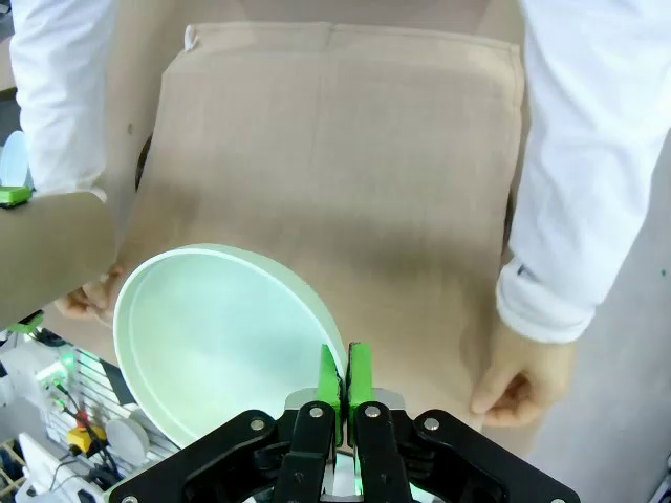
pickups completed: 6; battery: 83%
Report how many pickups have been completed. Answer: 6 pickups
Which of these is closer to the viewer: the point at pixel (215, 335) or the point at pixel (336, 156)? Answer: the point at pixel (215, 335)
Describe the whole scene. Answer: A black gripper with bright green fingertips is next to a pale green bowl. Behind it is a plain tan cloth, with a person's white-sleeved arms on either side. Cables and other equipment are visible in the lower left corner.
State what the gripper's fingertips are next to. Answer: The fingertips are next to the rim of a round, open container.
